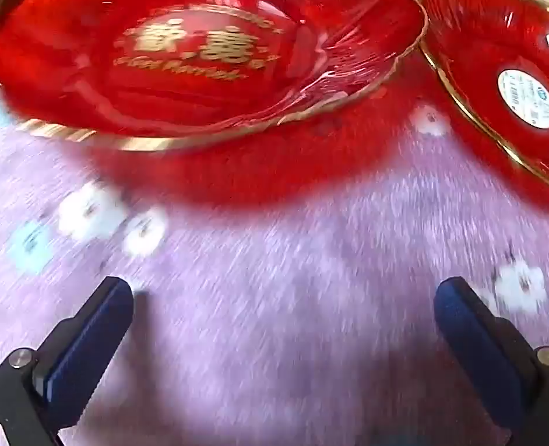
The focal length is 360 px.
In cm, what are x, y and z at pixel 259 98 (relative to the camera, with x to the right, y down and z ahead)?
(-0.7, -5.3, 14.8)

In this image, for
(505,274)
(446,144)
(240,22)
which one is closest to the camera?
(505,274)

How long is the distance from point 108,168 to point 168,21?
94mm

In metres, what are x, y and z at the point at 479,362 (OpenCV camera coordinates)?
(0.054, 0.039, 0.079)

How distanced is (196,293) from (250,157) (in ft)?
0.183

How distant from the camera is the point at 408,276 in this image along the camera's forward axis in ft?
0.403

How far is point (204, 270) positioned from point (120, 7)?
15.7cm

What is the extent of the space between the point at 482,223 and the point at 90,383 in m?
0.152

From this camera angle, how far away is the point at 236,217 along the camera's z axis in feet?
0.419

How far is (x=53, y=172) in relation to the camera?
130 mm

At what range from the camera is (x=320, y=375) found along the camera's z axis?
0.110 meters

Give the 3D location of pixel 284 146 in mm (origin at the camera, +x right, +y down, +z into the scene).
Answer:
(4, -30, 141)

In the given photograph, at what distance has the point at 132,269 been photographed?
11.9 centimetres

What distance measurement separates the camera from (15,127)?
138 mm

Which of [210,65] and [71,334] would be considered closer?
[71,334]

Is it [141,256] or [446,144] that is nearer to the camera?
[141,256]

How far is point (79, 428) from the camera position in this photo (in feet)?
0.322

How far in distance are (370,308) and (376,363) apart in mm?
19

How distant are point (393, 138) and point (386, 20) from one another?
0.181ft

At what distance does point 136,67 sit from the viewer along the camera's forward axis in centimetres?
15.1

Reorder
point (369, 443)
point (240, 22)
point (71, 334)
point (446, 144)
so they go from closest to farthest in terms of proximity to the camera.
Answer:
point (71, 334) < point (369, 443) < point (446, 144) < point (240, 22)

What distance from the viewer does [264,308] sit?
116 mm

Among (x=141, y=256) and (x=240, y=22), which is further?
(x=240, y=22)
